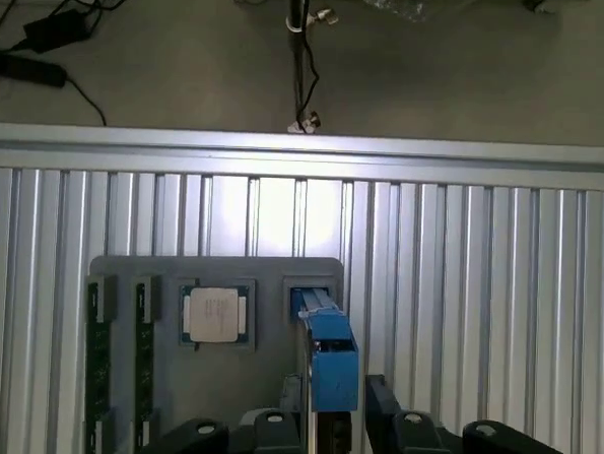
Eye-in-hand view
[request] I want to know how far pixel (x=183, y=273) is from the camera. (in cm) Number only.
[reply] 32.3
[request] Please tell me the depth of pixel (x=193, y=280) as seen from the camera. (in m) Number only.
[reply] 0.316
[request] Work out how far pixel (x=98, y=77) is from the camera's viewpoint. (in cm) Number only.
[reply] 116.5
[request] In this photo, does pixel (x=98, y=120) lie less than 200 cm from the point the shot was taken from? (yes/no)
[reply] Yes.
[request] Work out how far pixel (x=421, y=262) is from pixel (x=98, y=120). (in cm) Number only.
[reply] 113.2
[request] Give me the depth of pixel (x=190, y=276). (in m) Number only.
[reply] 0.323
